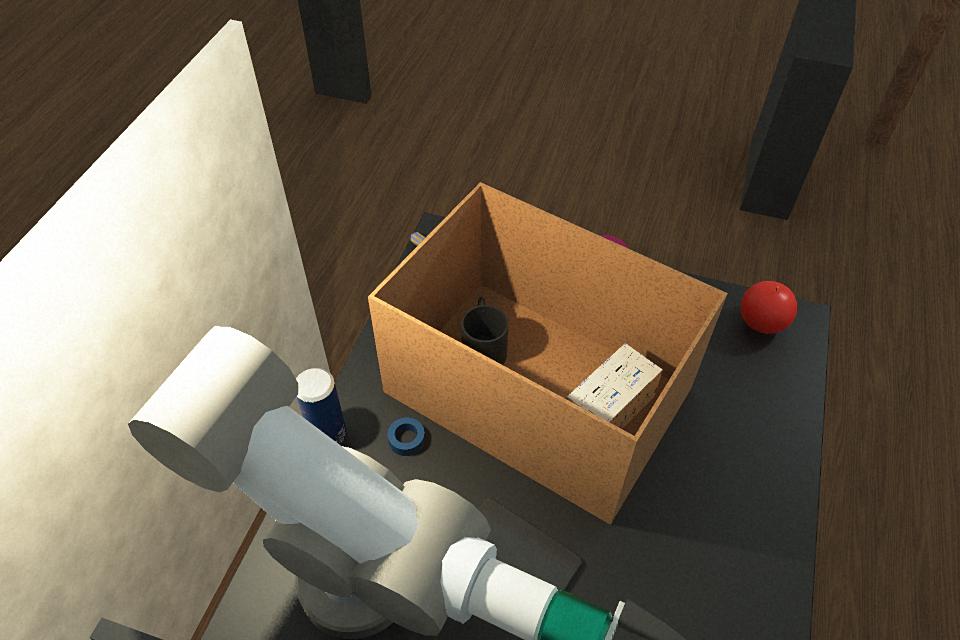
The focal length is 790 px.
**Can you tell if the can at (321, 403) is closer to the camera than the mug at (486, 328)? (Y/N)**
Y

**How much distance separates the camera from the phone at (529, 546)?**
102.7 cm or so.

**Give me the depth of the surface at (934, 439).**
189.9 cm.

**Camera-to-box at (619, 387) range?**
About 110.0 cm from the camera.

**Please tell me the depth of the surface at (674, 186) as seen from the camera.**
Close to 245.0 cm.

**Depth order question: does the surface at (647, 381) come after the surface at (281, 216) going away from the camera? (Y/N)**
N

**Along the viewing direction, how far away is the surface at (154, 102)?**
I'd say 111.3 cm.

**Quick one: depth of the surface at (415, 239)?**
It's 135.8 cm away.

